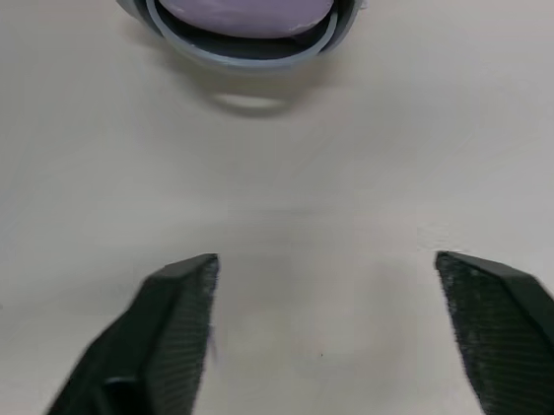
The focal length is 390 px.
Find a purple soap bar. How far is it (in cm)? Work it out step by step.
Position in the image: (243, 19)
Endpoints: (178, 19), (322, 19)
Size in the image = 322 - 178 = 144 px
Actual size ≈ 3.9 cm
Distance = focal length · actual size / size in the image = 390 · 3.9 / 144 = 10.6 cm
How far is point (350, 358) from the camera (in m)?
0.13
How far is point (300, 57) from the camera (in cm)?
11.2
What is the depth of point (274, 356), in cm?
13.0
